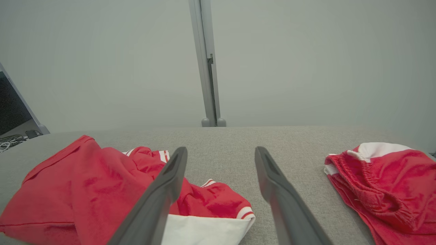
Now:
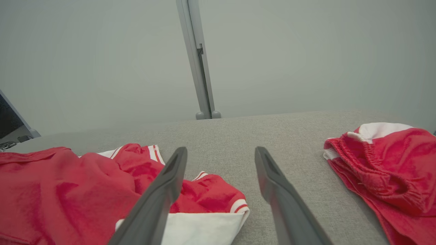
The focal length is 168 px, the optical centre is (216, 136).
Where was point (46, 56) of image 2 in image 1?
[61, 57]
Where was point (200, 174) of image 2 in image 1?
[208, 181]
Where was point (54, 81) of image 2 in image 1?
[67, 80]
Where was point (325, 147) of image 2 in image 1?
[325, 162]
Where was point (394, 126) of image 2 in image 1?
[392, 146]
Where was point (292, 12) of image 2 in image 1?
[300, 29]
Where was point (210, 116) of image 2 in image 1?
[215, 123]
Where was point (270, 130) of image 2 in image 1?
[275, 142]
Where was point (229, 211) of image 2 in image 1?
[235, 217]
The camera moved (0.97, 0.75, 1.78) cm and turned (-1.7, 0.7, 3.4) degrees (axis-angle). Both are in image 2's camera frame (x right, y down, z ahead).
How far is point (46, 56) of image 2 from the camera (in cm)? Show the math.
In image 1: (61, 57)
Lens distortion: too large to triangulate
Depth by eye ≈ 67.2 cm
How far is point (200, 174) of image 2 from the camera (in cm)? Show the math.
In image 1: (208, 181)
Lens distortion: small
With the camera's turn undone = (208, 181) rotated by (1.7, -0.7, -3.4) degrees = (209, 176)
Shift in x = 209 − 200 = 9 px, too small to triangulate
Depth by eye ≈ 24.3 cm
